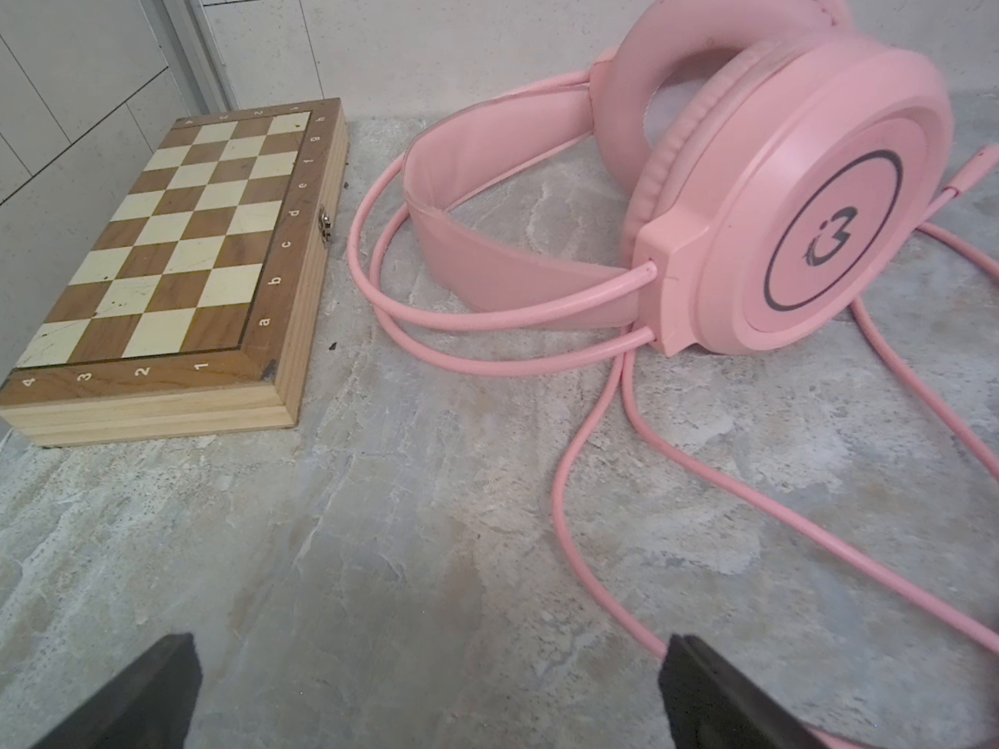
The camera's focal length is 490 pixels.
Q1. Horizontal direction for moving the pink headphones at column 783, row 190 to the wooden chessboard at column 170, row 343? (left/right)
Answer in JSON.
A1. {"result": "left"}

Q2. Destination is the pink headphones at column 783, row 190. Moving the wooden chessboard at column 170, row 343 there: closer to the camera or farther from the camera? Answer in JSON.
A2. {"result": "closer"}

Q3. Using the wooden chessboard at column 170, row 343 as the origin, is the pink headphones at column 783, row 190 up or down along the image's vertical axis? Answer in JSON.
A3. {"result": "up"}

